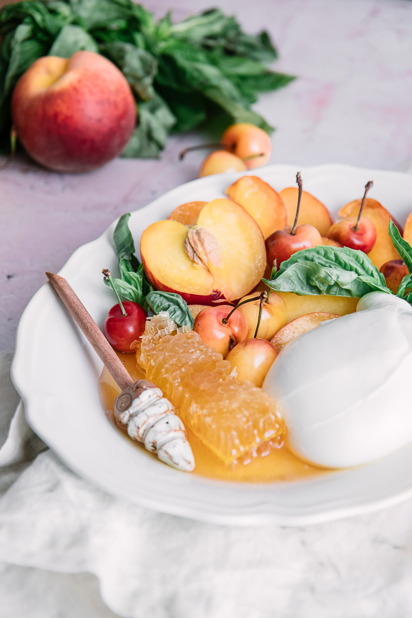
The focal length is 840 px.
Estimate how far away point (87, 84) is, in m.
0.570
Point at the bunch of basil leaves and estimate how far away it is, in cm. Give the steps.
Location: (140, 282)
Endpoints: (113, 232), (190, 328)
Span in pixels = sqrt((190 - 113)^2 + (328 - 232)^2) = 123 px
Real span ≈ 6.8 cm
Distance from the camera = focal length * real span / span in pixels = 840 * 6.8 / 123 = 46.4 cm
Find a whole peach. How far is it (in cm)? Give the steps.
Location: (73, 112)
Endpoints: (12, 106), (135, 118)
Span in pixels = sqrt((135 - 12)^2 + (118 - 106)^2) = 124 px
Real span ≈ 8.6 cm
Distance from the camera = focal length * real span / span in pixels = 840 * 8.6 / 124 = 58.3 cm
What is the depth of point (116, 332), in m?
0.444
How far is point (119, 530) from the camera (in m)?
0.374
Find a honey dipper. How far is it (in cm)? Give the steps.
Location: (135, 395)
Endpoints: (49, 272), (188, 471)
Span in pixels = sqrt((188 - 49)^2 + (471 - 272)^2) = 243 px
Real span ≈ 11.3 cm
Distance from the camera = focal length * real span / span in pixels = 840 * 11.3 / 243 = 39.1 cm
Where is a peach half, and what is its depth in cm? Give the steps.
Location: (205, 255)
Endpoints: (142, 262), (263, 248)
Span in pixels = sqrt((263 - 142)^2 + (262 - 248)^2) = 122 px
Real span ≈ 6.9 cm
Distance from the camera = focal length * real span / span in pixels = 840 * 6.9 / 122 = 47.5 cm
